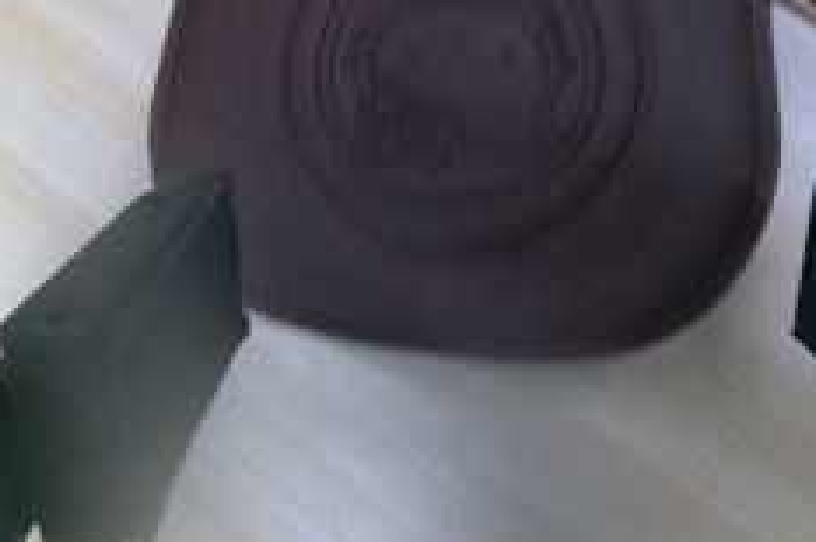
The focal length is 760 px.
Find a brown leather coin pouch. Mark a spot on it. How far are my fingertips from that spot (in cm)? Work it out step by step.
Where the fingertips would meet: pixel (510, 211), depth ≈ 11.2 cm
Brown leather coin pouch: pixel (471, 78), depth ≈ 12.7 cm
Forward = object depth − fingertip depth = 12.7 − 11.2 = 1.5 cm
Right of the fingertips ≈ -0.5 cm
Down from the fingertips ≈ -2.1 cm
Straight-line distance = √(forward² + right² + down²) = √(1.5² + (-0.5)² + (-2.1)²) = 2.6 cm
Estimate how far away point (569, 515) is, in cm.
14.8
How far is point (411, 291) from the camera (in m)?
0.129
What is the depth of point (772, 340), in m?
0.141
